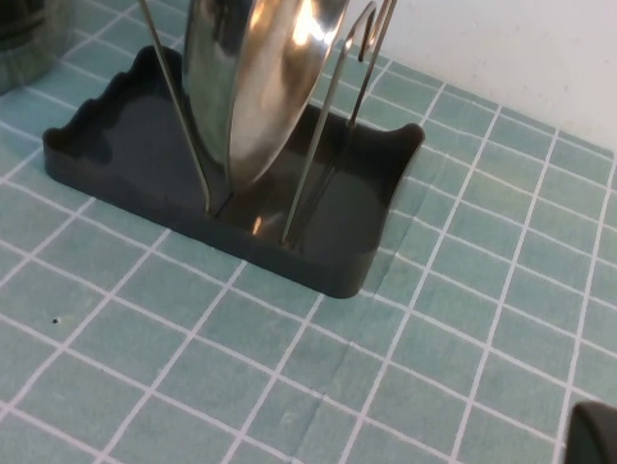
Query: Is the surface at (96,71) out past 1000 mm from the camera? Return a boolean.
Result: False
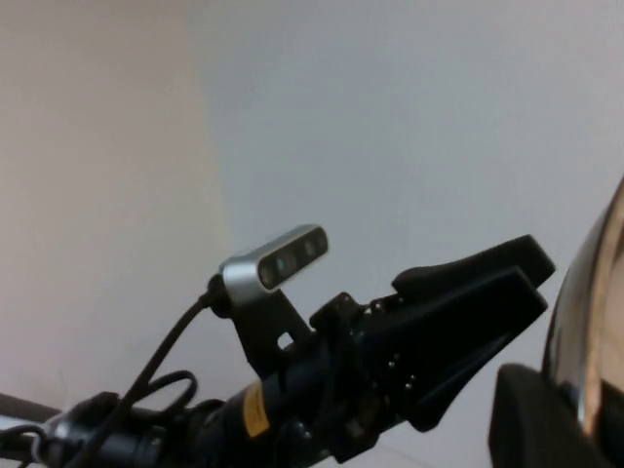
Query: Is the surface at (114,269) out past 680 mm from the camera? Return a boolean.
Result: True
